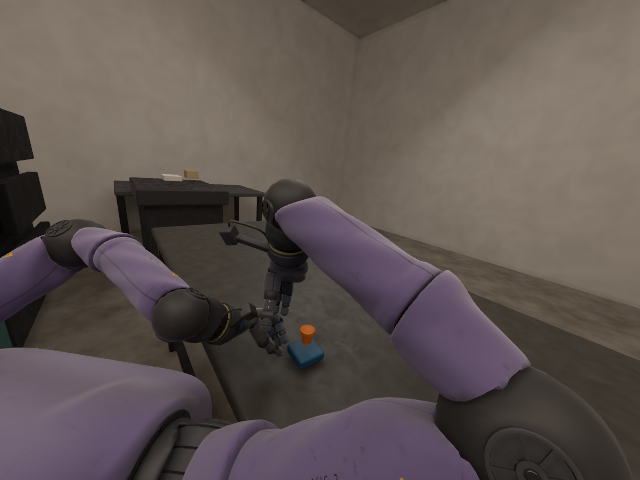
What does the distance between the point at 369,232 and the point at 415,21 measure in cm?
601.9

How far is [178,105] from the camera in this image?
3.576 m

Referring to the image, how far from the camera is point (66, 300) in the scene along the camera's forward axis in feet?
6.097

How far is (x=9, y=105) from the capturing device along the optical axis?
2.622 m

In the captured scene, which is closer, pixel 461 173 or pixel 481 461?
pixel 481 461

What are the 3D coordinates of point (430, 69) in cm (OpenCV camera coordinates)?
(200.0, -308.6, 422.9)

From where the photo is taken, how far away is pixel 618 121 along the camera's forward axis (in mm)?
2733

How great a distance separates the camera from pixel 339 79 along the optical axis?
5.272 meters

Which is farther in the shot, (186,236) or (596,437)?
(186,236)

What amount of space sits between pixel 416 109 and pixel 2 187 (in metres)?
5.300

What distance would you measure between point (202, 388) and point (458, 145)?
483.9 centimetres

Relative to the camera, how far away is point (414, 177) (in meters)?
4.681

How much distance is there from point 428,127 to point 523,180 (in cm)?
182.0

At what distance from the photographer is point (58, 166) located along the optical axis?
2981 millimetres

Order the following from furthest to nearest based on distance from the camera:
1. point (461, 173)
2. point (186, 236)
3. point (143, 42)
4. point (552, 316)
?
point (461, 173)
point (143, 42)
point (552, 316)
point (186, 236)

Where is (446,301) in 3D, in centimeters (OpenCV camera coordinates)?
(8.9, 4.3, 16.4)

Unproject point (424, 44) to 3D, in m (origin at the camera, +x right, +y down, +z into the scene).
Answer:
(1.905, -3.564, 4.259)

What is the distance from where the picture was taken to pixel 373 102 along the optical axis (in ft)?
17.081

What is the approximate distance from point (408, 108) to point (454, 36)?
3.871 ft

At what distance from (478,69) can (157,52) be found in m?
4.793

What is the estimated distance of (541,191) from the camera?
3297mm

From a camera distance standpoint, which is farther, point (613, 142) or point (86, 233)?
point (613, 142)

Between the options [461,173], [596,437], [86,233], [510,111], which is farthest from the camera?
[461,173]
